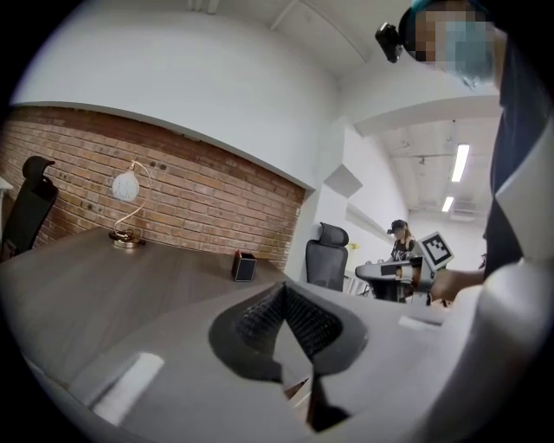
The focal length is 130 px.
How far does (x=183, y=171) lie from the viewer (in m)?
0.655

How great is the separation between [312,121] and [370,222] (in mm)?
1709

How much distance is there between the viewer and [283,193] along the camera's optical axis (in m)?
1.043

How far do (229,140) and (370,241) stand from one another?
2.554 m

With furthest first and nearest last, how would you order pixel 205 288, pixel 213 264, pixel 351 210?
pixel 351 210
pixel 213 264
pixel 205 288

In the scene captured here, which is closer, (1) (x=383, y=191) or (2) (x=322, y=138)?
(2) (x=322, y=138)

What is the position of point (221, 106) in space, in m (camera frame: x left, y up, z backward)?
(0.344, 0.679, -0.595)

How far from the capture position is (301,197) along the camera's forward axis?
1.147 m

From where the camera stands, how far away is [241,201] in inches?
34.22

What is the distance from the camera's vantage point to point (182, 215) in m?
0.682

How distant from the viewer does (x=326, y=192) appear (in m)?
1.035

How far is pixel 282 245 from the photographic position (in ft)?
3.573

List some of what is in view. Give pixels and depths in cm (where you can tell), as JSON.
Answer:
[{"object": "person", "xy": [401, 242]}, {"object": "holder", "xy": [245, 266], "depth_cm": 55.8}]

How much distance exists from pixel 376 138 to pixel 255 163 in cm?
230.3

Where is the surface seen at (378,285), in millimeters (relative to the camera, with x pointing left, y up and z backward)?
(-199, -132, -207)

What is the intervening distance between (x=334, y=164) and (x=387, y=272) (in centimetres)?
94.3

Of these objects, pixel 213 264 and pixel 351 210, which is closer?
pixel 213 264

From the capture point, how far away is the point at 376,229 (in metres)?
2.132
